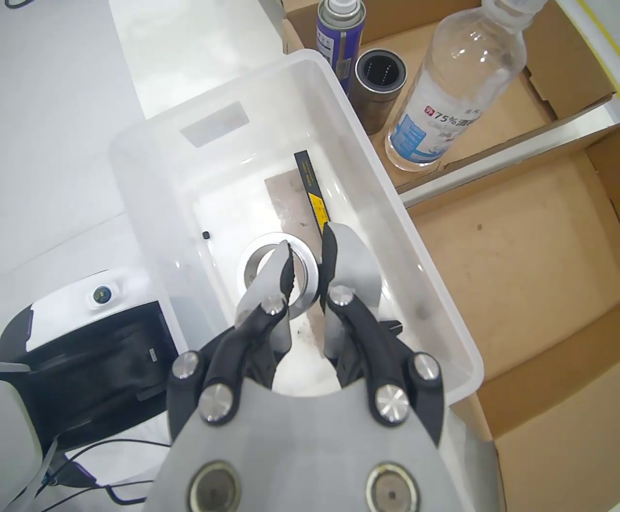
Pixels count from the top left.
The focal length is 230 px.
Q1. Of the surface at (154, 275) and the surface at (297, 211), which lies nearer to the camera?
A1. The surface at (154, 275)

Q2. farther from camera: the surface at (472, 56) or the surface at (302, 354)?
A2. The surface at (302, 354)

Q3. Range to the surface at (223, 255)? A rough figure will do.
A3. Approximately 27 centimetres

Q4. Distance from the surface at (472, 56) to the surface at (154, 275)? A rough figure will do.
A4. Approximately 26 centimetres

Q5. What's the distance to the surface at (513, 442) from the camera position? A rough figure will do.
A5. Approximately 18 centimetres

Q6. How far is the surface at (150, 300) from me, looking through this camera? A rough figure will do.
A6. Approximately 65 centimetres

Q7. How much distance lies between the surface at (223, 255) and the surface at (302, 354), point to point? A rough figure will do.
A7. Approximately 14 centimetres

